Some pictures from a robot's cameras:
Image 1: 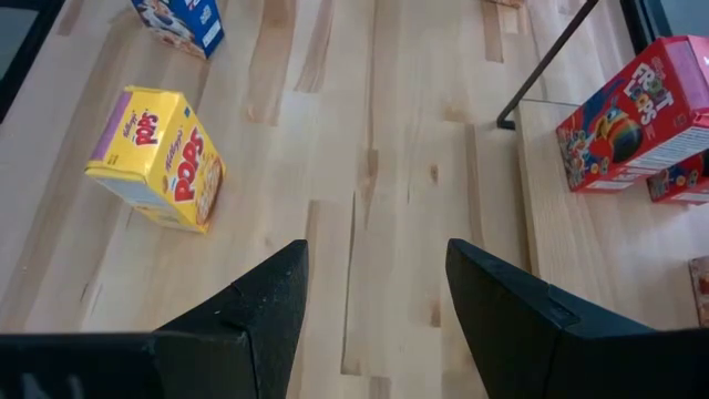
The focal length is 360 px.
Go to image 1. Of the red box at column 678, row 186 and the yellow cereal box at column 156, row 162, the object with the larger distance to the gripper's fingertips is the red box.
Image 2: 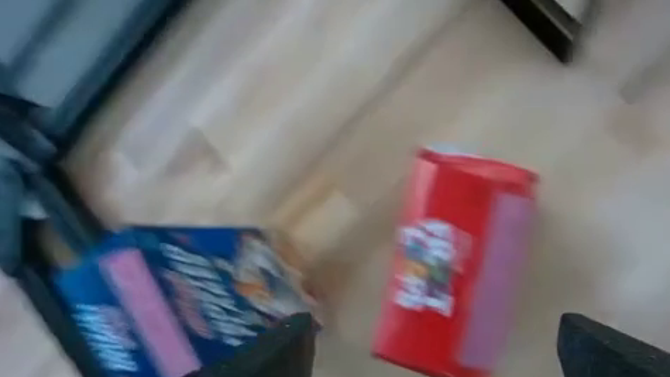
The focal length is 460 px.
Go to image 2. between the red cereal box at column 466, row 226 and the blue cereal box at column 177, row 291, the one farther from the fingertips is the blue cereal box.
